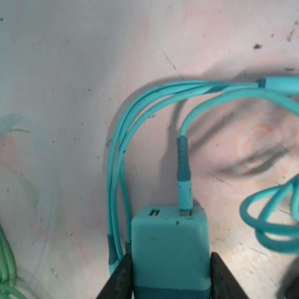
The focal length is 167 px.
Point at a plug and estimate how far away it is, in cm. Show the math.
Pixel: (169, 240)
Edges: (131, 252), (209, 252)
Apparent size = 209 − 131 = 78 px
Actual size ≈ 3.8 cm
Depth = focal length × actual size / apparent size = 167 × 3.8 / 78 = 8.1 cm
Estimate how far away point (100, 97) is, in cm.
10.9
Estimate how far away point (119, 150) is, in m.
0.108
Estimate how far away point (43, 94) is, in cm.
11.6
